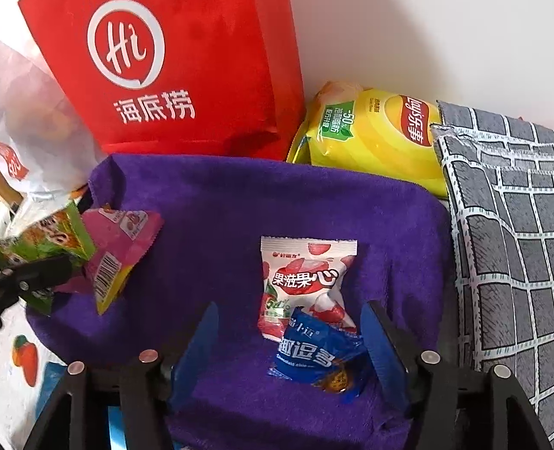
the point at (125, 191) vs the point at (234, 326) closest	point at (234, 326)
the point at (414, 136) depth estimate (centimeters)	19.9
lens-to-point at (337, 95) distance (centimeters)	22.5
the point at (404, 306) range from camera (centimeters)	14.2
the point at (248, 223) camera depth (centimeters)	21.5
